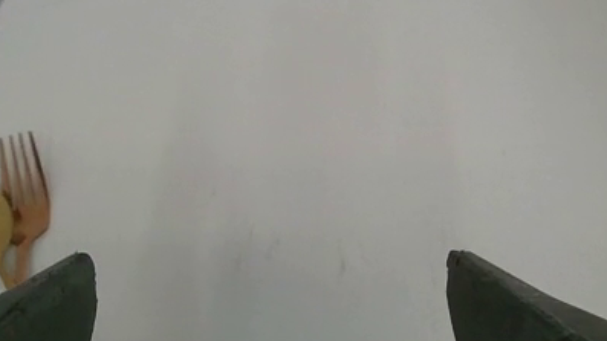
Measuring the copper fork at (26, 191)'s sideways offset from the gripper along the camera's right-to-left axis, is it negative or positive?
positive
As a diptych made by cutting this image in two, which panel shows the copper fork at (26, 191), left or right?
left
